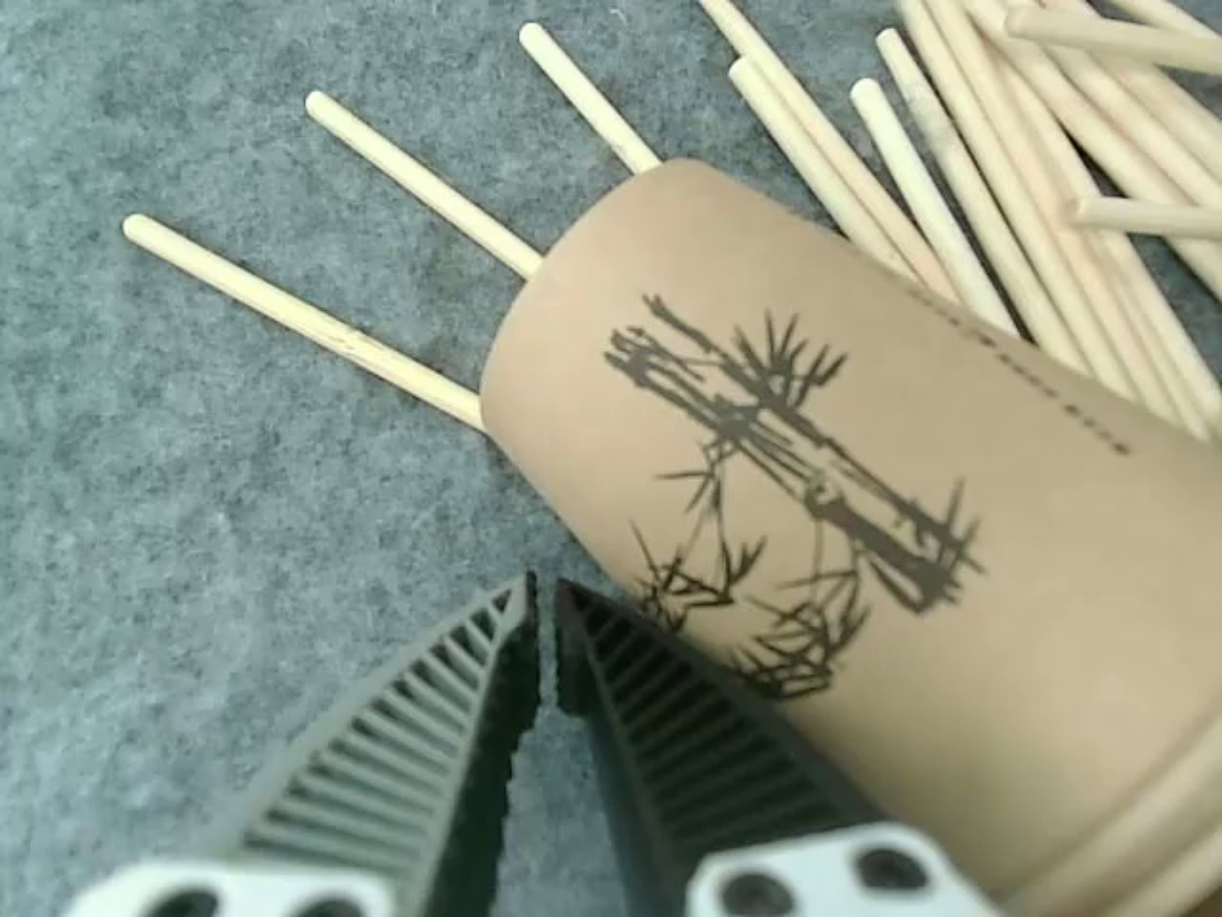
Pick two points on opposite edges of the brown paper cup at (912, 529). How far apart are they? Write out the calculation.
True size ≈ 5.0 cm
Endpoints: (777, 702), (1047, 360)
Size in the image = √((1047 - 777)² + (702 - 360)²) = 436 px
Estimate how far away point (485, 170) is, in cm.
17.7
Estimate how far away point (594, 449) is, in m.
0.113
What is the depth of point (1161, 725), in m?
0.078
